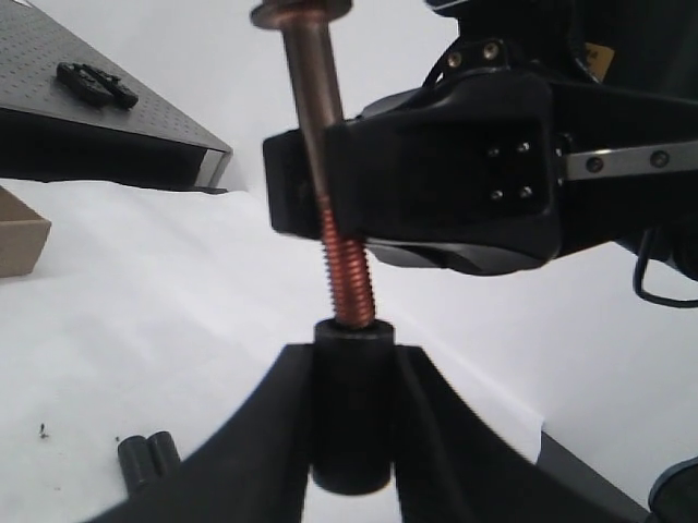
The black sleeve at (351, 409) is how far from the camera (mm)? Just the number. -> 104
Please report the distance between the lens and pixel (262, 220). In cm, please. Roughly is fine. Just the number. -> 85
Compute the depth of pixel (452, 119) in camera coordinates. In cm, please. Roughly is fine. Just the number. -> 12
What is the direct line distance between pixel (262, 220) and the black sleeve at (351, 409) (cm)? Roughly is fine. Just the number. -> 76
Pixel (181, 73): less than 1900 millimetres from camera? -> Yes
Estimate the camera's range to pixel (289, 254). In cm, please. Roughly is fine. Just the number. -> 78
